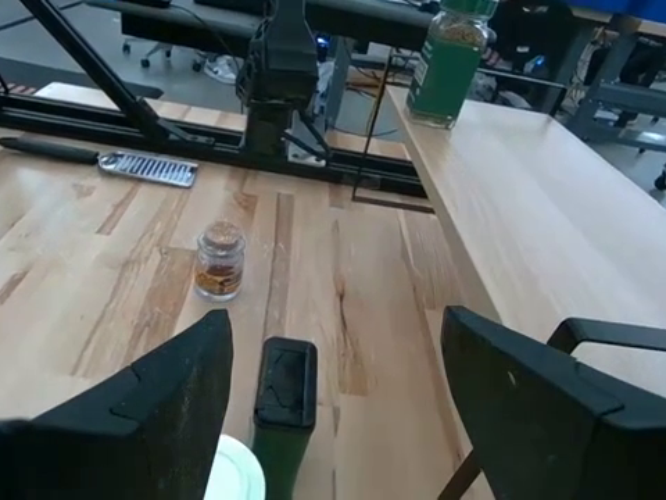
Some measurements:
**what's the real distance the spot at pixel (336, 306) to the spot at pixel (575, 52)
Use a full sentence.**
The actual distance between the spot at pixel (336, 306) and the spot at pixel (575, 52) is close to 97.8 in.

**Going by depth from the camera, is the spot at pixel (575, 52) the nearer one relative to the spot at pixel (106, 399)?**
no

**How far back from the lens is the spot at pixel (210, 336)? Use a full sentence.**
The distance between the lens and the spot at pixel (210, 336) is 3.3 in.

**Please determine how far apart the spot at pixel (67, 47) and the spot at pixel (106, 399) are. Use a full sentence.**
The Euclidean distance from the spot at pixel (67, 47) to the spot at pixel (106, 399) measures 22.7 in.

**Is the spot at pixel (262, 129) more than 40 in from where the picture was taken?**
no

